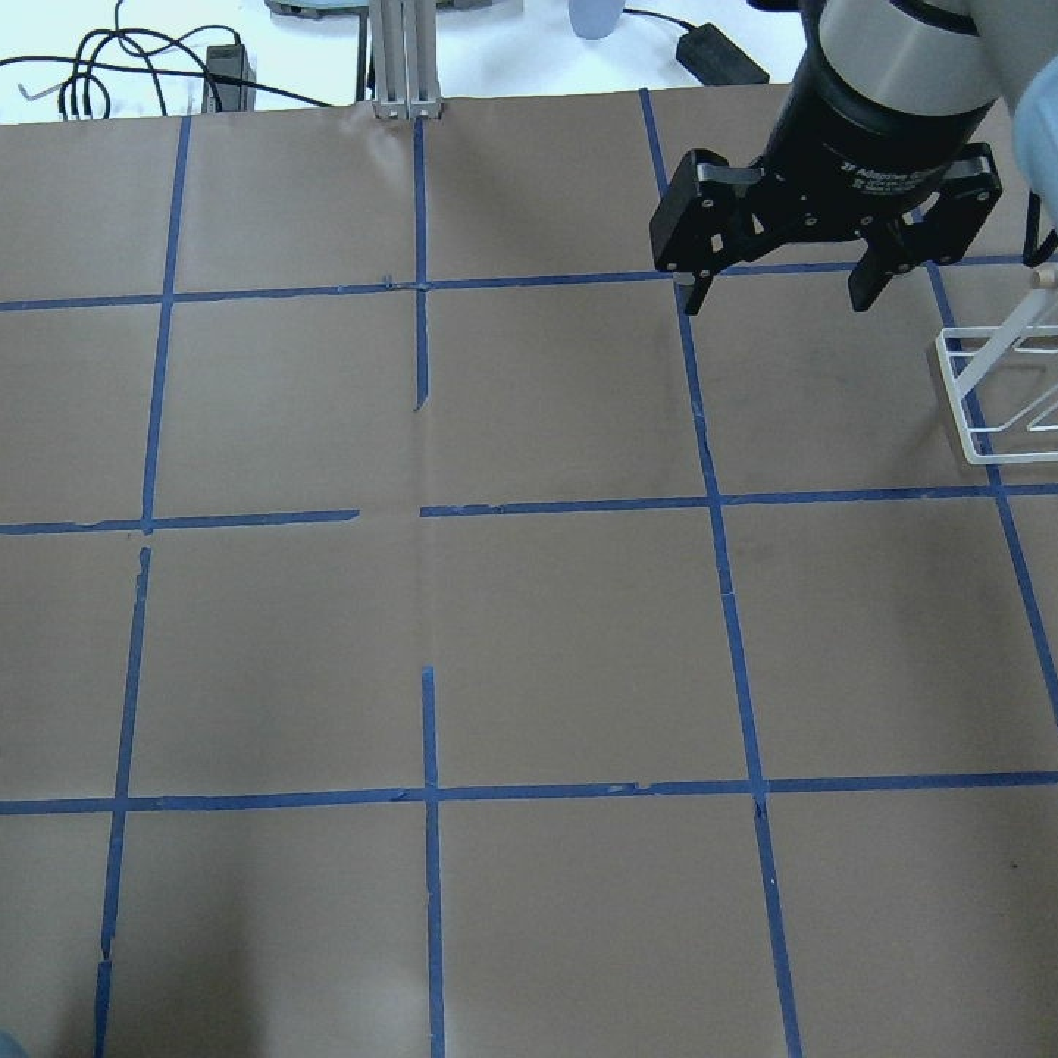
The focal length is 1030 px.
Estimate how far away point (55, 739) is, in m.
0.821
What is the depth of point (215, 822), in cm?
78.3
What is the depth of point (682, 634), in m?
0.829
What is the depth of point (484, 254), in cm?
99.0
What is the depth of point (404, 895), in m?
0.756
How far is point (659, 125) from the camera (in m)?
1.045
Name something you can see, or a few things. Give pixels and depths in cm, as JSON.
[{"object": "blue cup on desk", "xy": [592, 19], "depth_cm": 118.8}, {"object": "aluminium frame post", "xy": [404, 33], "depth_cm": 97.0}, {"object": "black power adapter", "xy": [711, 56], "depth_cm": 114.7}, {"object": "black cable bundle", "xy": [215, 58], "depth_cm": 120.8}]
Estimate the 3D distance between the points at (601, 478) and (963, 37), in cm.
55.5
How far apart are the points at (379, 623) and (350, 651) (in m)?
0.033
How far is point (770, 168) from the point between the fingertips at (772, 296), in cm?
11.9
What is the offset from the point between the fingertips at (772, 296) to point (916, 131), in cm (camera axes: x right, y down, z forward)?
-0.1, -2.8, -15.8
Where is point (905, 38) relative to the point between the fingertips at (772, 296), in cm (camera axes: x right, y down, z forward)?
-2.6, -4.4, -20.1
